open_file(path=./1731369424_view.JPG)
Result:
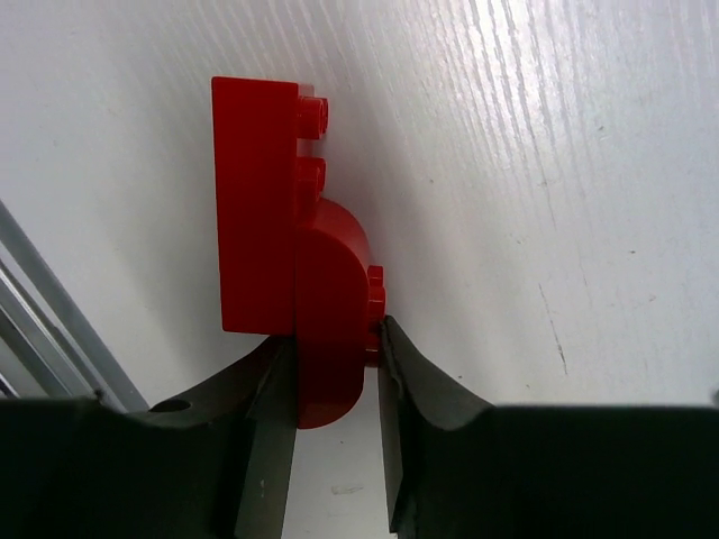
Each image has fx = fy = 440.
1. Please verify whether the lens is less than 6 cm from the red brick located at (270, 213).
No.
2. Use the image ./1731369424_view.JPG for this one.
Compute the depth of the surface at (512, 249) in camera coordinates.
14.0 cm.
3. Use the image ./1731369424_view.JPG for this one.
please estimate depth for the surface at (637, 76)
11.9 cm.
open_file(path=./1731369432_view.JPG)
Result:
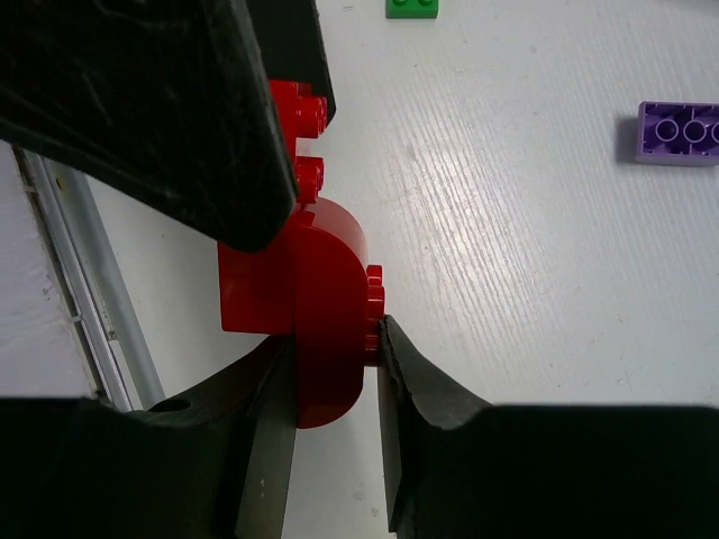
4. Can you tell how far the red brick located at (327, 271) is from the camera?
11.4 cm.
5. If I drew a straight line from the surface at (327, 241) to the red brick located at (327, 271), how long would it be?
0.8 cm.
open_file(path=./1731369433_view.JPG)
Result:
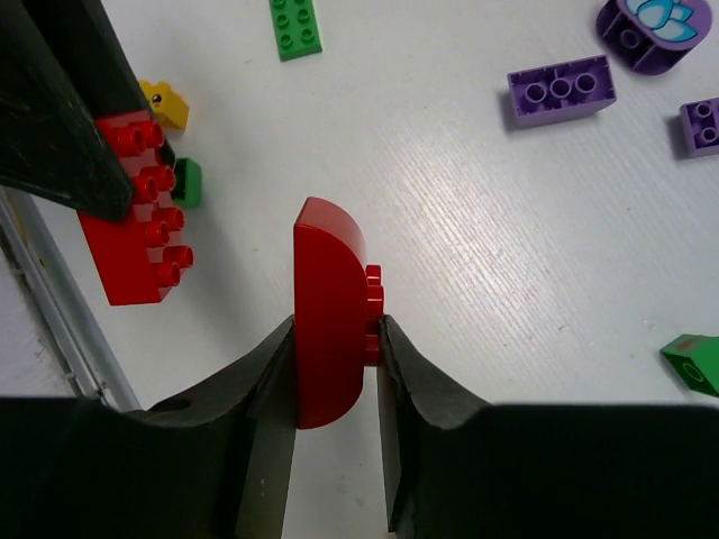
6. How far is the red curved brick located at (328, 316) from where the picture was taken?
11.7 cm.
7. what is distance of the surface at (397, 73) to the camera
31.9 cm.
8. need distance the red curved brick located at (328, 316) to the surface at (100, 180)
8.6 cm.
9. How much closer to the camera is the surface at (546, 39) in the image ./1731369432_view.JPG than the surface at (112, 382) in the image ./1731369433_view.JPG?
5.2 cm.
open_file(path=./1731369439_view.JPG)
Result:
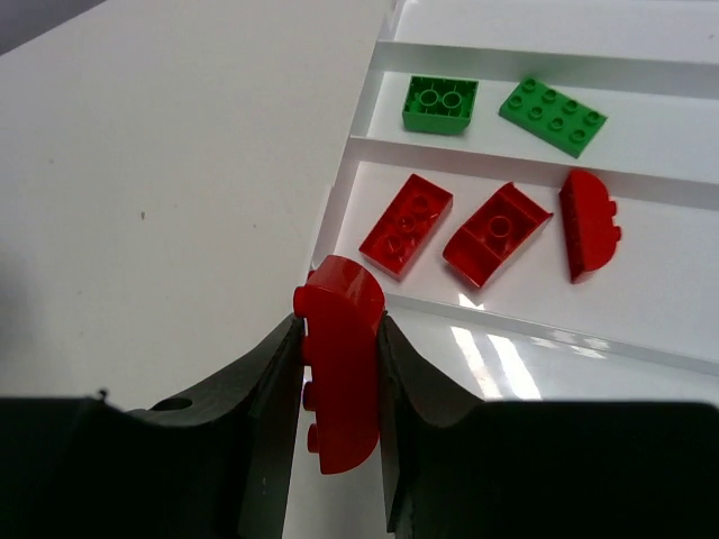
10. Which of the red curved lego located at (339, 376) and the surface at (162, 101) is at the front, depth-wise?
The red curved lego located at (339, 376).
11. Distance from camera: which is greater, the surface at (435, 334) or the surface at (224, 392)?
The surface at (435, 334).
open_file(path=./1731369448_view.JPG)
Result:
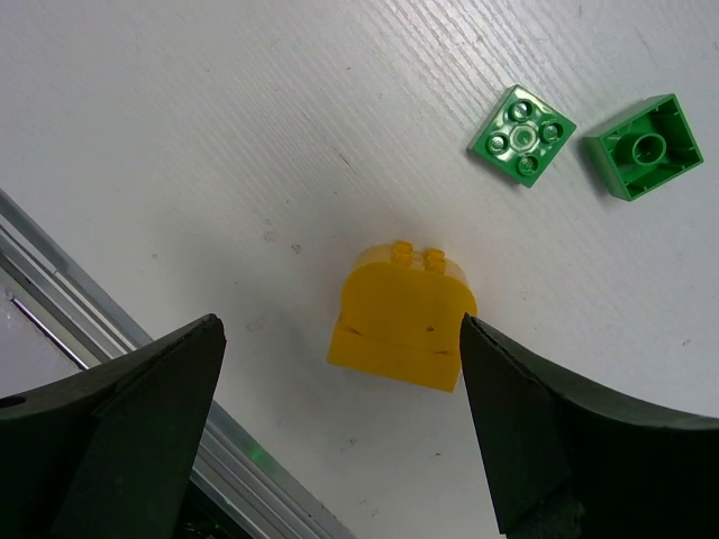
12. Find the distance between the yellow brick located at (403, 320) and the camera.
20.5 cm.
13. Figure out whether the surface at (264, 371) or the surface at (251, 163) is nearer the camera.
The surface at (251, 163).
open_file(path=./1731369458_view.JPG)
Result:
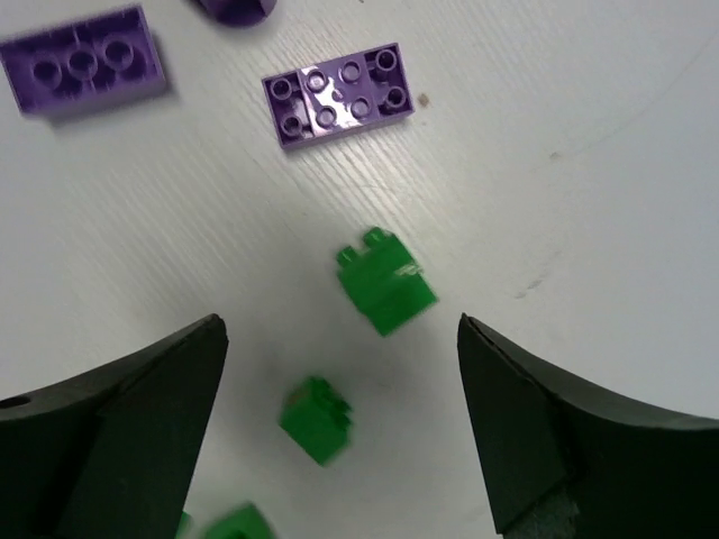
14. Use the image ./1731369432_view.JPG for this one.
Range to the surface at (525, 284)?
28.2 cm.
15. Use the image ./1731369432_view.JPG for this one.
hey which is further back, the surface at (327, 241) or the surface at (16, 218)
The surface at (16, 218).
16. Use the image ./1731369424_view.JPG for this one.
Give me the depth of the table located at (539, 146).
12.7 cm.
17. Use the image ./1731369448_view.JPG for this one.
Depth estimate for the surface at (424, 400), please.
25.3 cm.
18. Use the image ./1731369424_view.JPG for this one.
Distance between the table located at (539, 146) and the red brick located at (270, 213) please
8.0 cm.
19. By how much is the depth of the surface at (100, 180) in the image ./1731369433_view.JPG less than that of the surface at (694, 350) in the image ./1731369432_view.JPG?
14.2 cm.
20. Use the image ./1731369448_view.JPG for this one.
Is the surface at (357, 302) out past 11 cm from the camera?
Yes.
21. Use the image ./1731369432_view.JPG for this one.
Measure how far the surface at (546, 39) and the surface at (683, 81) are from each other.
9.0 cm.
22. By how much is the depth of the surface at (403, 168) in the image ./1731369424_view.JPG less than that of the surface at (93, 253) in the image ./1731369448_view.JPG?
11.5 cm.
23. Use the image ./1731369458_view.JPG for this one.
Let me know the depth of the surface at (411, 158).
22.2 cm.
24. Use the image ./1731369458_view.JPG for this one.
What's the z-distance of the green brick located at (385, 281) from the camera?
18.6 cm.
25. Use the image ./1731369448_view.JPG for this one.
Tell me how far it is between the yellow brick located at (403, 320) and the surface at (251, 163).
11.0 cm.
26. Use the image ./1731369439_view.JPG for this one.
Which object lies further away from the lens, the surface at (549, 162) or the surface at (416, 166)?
The surface at (416, 166).
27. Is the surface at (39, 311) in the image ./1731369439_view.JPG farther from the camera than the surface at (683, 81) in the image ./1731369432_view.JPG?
Yes.
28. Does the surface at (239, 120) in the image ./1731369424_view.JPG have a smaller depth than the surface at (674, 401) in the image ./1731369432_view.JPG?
Yes.
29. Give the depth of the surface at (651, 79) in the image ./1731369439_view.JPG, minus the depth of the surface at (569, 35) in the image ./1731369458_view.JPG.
7.2 cm.
